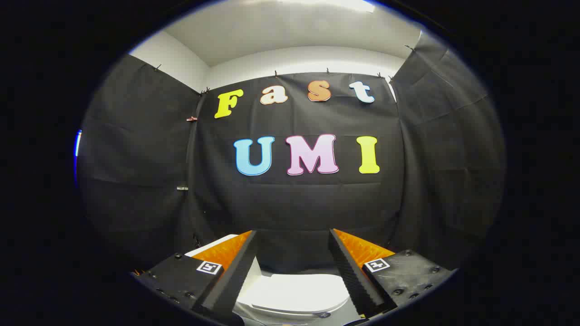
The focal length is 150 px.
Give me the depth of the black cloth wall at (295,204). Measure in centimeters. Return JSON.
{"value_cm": 98.1}
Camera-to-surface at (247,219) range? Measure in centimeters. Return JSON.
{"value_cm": 100.5}
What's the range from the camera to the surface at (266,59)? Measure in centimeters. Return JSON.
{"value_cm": 156.0}
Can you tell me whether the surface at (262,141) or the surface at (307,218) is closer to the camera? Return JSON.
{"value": "surface at (307,218)"}
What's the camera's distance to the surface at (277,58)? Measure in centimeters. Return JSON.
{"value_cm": 153.0}
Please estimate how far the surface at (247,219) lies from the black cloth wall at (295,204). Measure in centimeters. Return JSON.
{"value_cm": 38.7}
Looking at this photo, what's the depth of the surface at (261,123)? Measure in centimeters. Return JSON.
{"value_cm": 118.5}
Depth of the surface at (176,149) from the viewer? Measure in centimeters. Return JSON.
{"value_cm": 105.5}
